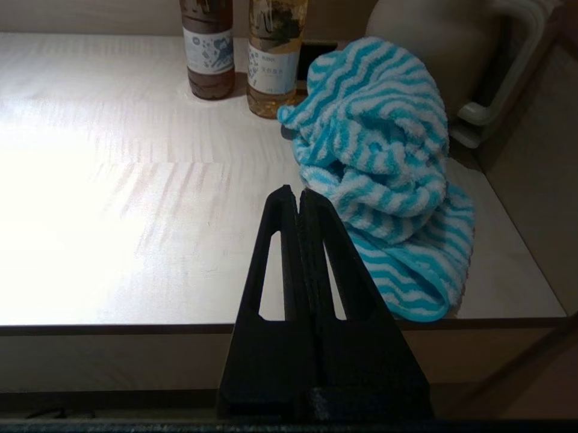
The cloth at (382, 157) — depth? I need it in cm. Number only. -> 33.5
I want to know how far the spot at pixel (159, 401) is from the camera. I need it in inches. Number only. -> 18.6
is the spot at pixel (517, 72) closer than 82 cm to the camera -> Yes.
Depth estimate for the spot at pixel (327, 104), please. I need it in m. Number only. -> 0.430
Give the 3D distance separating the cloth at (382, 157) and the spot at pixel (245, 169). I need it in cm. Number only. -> 17.4
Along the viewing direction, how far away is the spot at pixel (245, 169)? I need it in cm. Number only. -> 45.0
